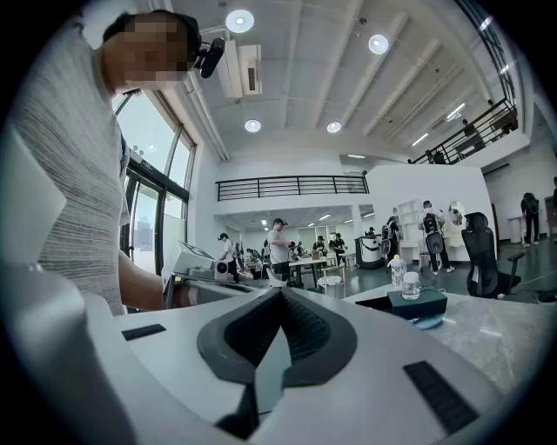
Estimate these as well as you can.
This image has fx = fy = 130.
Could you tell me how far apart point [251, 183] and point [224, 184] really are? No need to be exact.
1.0 m

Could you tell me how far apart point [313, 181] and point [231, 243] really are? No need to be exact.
3.4 m

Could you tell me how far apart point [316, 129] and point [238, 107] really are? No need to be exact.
3.0 m

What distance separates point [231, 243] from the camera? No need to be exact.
3.5 m

